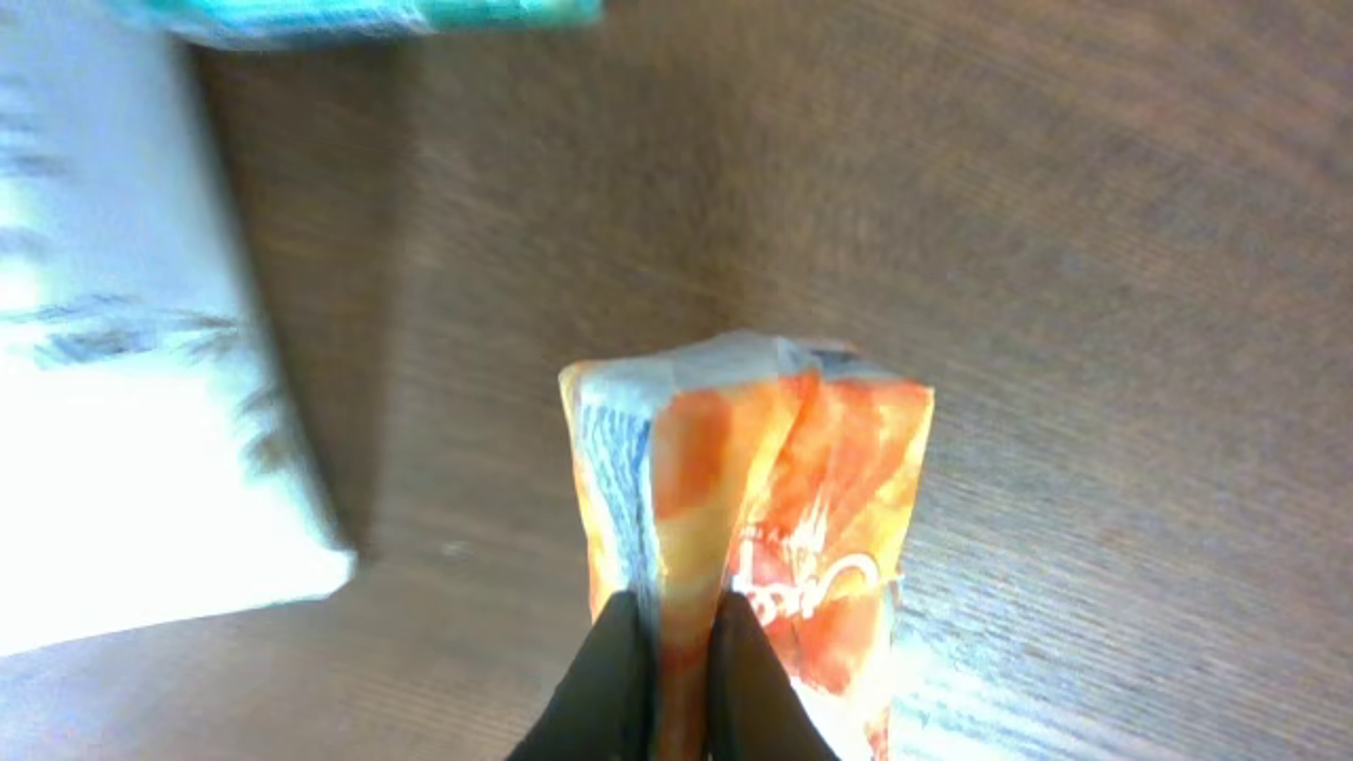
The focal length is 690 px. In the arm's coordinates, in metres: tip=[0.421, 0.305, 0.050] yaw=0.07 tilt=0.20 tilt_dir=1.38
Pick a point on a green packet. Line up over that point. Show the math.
Green packet: pixel (288, 32)
Where the gripper would land: (668, 629)
Error right in the picture ≈ -0.063 m
Error up in the picture ≈ 0.087 m
Picture right, in the arm's axes = (cos(yaw), sin(yaw)) = (cos(0.07), sin(0.07)) = (0.998, 0.070)
Picture up, in the arm's axes = (-sin(yaw), cos(yaw)) = (-0.070, 0.998)
Move = error right · picture right + error up · picture up = -0.063 · (0.998, 0.070) + 0.087 · (-0.070, 0.998) = (-0.069, 0.082) m
Goal = tip + move = (0.421, 0.305) + (-0.069, 0.082) = (0.352, 0.387) m
Distance to move = √((-0.069)² + 0.082²) = 0.107 m
Already lined up (within 0.02 m)? 0.107 ≥ 0.02, so no
